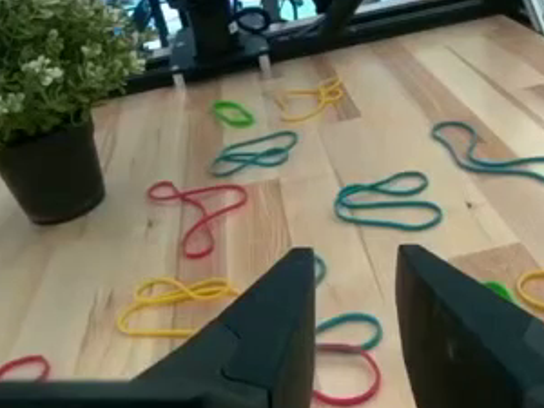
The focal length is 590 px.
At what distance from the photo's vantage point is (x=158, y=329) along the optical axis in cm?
34.9

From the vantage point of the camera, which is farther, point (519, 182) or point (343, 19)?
point (343, 19)

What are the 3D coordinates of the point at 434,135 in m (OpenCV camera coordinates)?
(0.137, -0.058, 0.483)

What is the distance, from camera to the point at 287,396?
65 millimetres

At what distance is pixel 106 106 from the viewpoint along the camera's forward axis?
710 millimetres

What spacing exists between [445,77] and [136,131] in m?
0.324

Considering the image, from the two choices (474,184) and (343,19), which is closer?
(474,184)

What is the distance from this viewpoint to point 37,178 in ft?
1.519

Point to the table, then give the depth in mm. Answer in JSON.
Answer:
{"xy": [356, 298], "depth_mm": 335}

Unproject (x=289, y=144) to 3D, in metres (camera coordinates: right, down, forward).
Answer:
(0.016, -0.054, 0.522)

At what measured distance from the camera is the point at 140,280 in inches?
15.57

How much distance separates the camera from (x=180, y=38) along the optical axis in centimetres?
77.6

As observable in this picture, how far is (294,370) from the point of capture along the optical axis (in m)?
0.071

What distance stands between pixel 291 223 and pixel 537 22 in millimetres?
436

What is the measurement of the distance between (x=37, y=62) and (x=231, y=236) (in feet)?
0.567

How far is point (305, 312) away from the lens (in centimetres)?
7.9

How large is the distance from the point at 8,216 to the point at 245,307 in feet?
1.595
